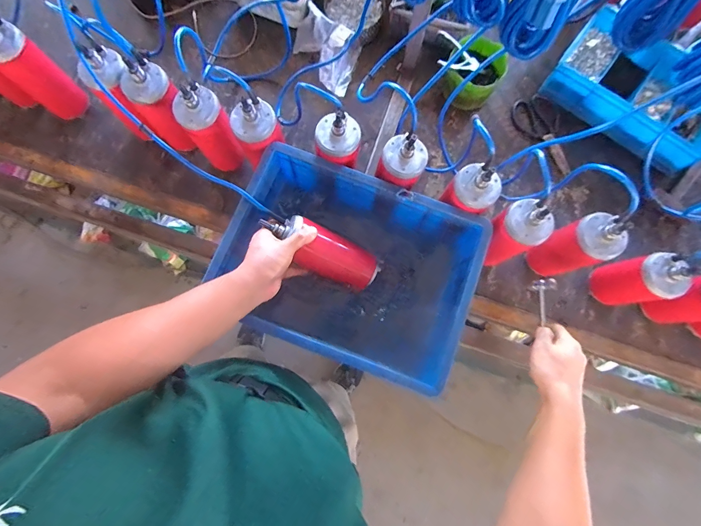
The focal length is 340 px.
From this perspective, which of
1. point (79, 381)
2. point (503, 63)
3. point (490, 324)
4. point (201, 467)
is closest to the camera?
point (201, 467)

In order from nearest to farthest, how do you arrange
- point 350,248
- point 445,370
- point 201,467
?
point 201,467, point 445,370, point 350,248

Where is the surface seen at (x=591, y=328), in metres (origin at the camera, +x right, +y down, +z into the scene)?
(0.478, 0.130, 0.671)

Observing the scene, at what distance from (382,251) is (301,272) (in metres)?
0.148

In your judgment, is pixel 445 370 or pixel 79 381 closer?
pixel 79 381

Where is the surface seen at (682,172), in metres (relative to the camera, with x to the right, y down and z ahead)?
(0.701, -0.190, 0.713)

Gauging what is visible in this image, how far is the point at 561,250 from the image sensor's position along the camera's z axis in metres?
0.589

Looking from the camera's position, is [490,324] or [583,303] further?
[490,324]

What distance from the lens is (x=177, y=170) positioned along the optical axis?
2.350 ft

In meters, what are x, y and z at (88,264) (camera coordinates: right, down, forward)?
(-1.199, 0.005, 1.546)

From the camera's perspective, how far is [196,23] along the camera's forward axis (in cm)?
76.8

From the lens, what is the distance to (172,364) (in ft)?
1.357

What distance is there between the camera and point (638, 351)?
0.657 metres

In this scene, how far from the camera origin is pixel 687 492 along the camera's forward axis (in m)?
1.328

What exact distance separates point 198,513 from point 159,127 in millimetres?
700

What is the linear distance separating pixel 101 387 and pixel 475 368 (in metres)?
1.363

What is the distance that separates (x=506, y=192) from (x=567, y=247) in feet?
0.652

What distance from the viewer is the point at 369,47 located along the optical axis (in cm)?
75.7

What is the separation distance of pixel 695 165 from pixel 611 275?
33.5 centimetres

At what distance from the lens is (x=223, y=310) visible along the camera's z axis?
1.459 ft

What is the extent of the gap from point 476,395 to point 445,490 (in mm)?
363

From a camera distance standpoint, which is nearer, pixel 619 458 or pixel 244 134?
pixel 244 134

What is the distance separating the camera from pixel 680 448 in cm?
133.1
